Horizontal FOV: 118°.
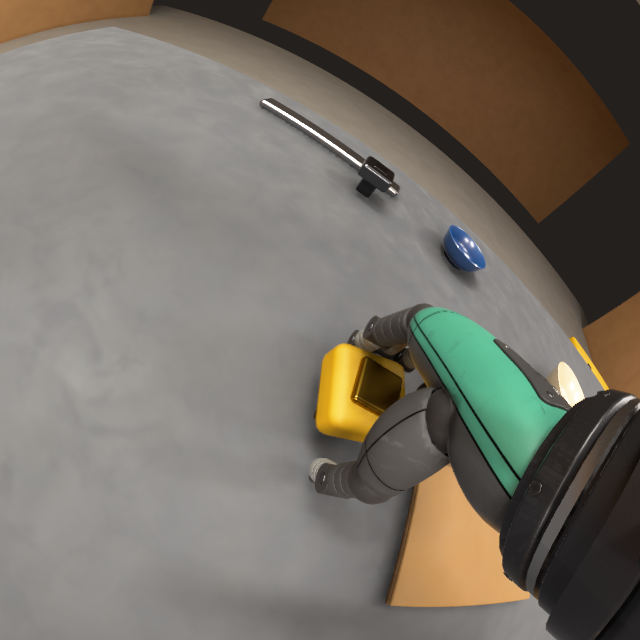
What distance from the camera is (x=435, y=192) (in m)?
3.171

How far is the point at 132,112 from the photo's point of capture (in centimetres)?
25.8

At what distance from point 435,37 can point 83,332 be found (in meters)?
9.497

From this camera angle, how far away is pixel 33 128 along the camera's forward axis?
0.587 feet

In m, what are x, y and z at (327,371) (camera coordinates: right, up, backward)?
(0.004, -0.031, -0.183)

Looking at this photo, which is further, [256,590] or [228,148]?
[228,148]

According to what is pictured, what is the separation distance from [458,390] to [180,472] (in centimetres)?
14.4

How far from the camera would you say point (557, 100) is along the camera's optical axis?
17.018ft

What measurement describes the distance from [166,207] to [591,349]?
6.695m

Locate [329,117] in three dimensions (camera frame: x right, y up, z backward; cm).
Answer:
(10.1, 216.1, -283.8)

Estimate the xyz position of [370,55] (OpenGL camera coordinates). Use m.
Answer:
(1.368, 7.166, -6.213)

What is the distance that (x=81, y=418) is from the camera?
0.127 meters

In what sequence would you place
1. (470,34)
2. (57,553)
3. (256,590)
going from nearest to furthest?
1. (57,553)
2. (256,590)
3. (470,34)

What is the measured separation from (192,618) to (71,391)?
14.0 centimetres

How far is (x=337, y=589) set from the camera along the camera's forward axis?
143 mm

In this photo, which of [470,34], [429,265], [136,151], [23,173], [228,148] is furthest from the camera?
[470,34]

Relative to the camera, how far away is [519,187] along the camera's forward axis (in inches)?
295.69

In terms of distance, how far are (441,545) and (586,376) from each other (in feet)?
2.549

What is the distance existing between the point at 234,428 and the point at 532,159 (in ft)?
33.562

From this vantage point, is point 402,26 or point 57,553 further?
point 402,26

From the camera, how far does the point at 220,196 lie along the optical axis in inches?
10.18

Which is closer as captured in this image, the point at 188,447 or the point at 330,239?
the point at 188,447

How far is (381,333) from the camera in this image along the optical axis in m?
0.167
